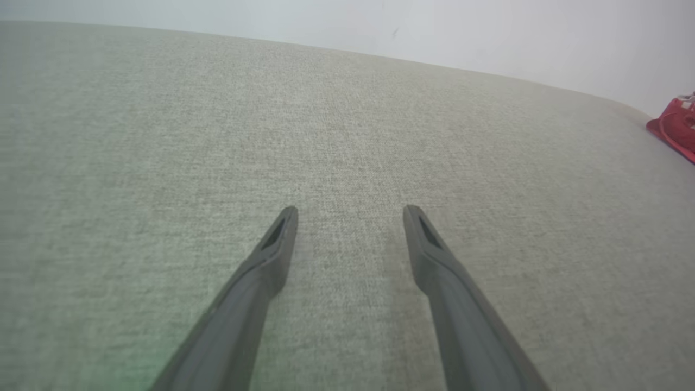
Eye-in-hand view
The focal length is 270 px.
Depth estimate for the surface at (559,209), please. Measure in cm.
14.5 centimetres.
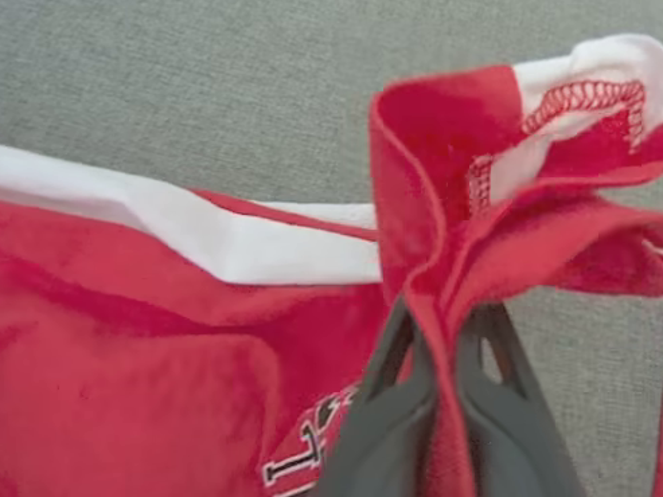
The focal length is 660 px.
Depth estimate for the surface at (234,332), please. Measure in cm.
18.8 centimetres.
